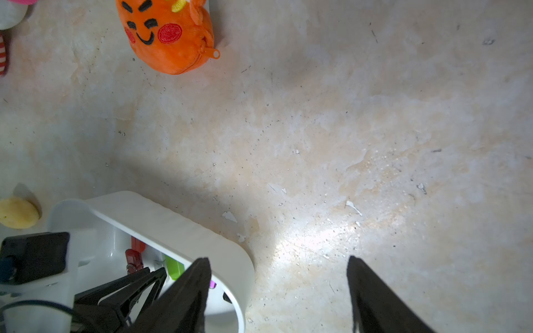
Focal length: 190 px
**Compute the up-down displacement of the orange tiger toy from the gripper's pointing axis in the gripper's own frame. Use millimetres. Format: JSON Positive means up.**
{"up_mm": 113}

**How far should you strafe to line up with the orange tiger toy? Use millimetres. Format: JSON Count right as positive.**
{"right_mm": -87}

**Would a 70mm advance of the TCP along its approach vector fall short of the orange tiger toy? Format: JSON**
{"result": true}

